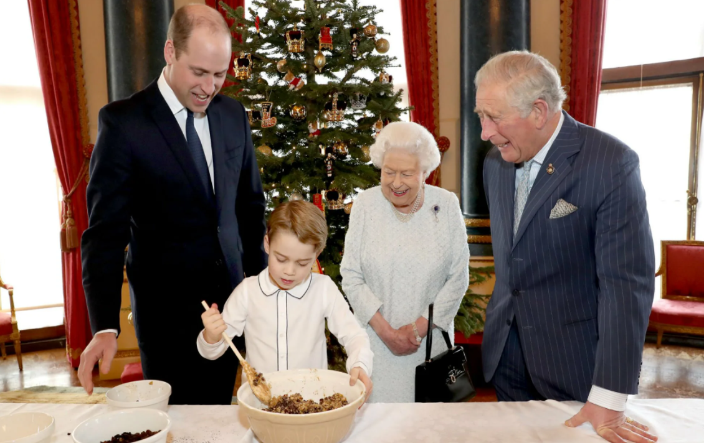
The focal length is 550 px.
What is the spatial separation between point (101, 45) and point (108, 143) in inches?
172

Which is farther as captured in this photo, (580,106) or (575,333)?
(580,106)

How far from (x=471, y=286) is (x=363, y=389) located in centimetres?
318

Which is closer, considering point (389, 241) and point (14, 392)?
point (389, 241)

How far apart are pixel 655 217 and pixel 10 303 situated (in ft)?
20.4

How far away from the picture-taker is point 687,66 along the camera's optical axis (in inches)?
210

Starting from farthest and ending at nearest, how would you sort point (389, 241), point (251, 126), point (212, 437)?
point (251, 126), point (389, 241), point (212, 437)

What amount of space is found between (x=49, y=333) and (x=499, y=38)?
5.24m

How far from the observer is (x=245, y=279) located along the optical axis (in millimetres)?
1784

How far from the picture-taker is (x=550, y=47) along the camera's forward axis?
5.45 m

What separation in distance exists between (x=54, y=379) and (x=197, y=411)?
152 inches

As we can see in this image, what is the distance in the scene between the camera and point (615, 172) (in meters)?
1.54

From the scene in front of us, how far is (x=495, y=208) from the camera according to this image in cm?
192

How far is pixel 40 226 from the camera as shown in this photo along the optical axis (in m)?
5.60

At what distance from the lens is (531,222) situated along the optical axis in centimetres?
170

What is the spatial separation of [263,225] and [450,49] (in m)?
4.27

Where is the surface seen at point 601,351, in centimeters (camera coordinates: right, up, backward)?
(67, -35, -149)

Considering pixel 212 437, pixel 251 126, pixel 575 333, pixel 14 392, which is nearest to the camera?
pixel 212 437

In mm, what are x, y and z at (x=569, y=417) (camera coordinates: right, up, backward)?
(588, -532, -1490)

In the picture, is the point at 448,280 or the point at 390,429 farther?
the point at 448,280

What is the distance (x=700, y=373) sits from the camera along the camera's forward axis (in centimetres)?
463

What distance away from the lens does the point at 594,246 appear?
1.64 meters

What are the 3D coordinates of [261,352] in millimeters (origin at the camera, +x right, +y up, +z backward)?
(-283, -412, -1729)
